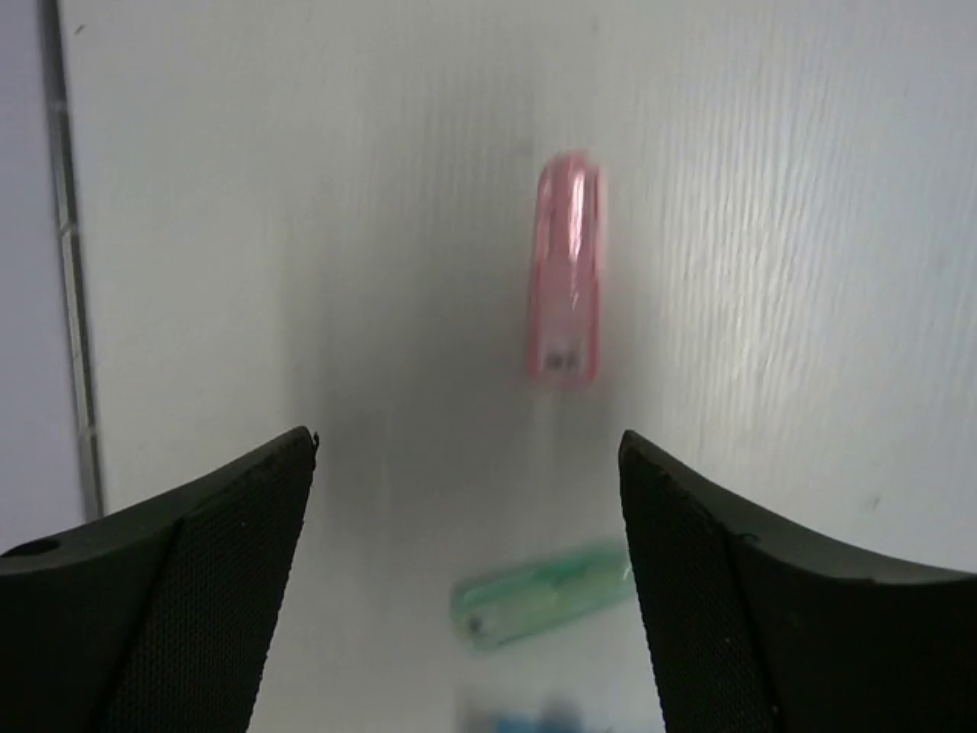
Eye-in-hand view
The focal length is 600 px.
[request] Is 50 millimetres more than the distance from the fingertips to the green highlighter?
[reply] No
